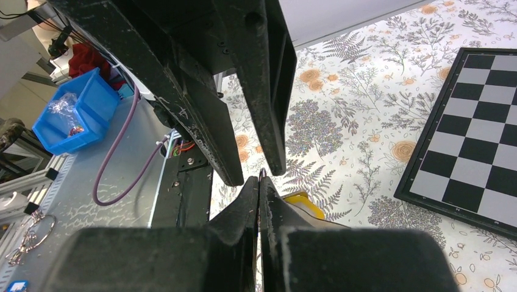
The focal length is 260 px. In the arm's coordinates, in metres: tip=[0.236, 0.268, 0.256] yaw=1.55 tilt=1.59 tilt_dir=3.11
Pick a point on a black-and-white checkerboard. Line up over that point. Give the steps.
Black-and-white checkerboard: at (458, 182)
Where the gripper would land: (332, 286)
Gap right in the image ≈ 0.178 m
Gap up in the image ≈ 0.098 m
Image right, in the arm's axes = (cos(yaw), sin(yaw)) = (cos(1.55), sin(1.55)) = (0.021, 1.000)
Image up, in the arm's axes = (-sin(yaw), cos(yaw)) = (-1.000, 0.021)
Move = gap right × image right + gap up × image up = 0.178 × (0.021, 1.000) + 0.098 × (-1.000, 0.021) = (-0.094, 0.180) m
Goal = tip + move = (0.236, 0.268) + (-0.094, 0.180) = (0.142, 0.448) m
Distance to move = √((-0.094)² + 0.180²) = 0.203 m
Lined up before moving (within 0.02 m)? 0.203 ≥ 0.02, so no
